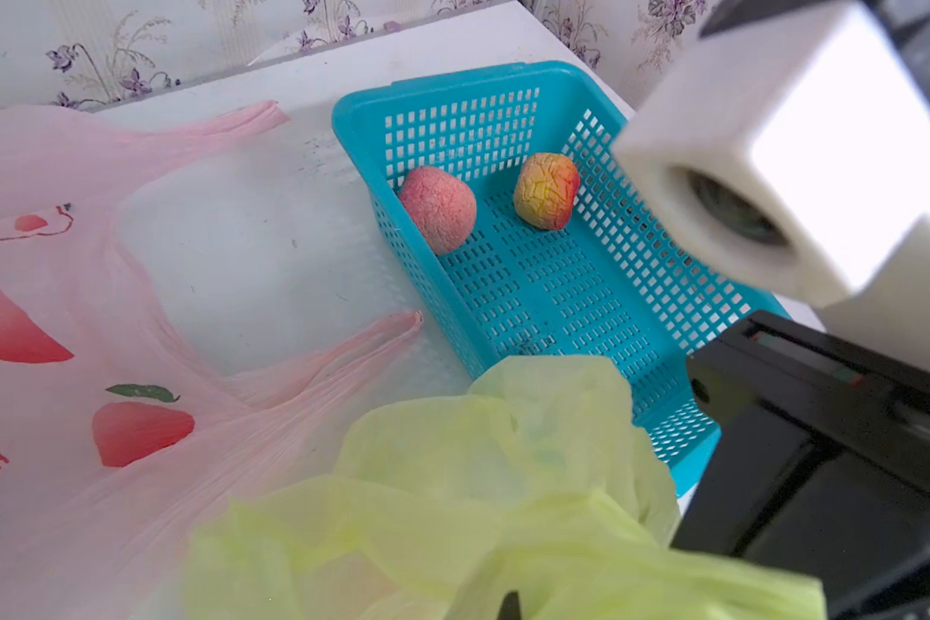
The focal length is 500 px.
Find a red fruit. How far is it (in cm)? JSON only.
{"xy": [137, 429], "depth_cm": 32.2}
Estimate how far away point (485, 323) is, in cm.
44.8
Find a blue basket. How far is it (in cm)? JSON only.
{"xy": [600, 287], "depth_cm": 50.9}
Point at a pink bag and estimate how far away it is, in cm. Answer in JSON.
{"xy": [37, 439], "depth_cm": 30.2}
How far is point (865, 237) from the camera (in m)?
0.062
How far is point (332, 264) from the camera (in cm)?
42.6
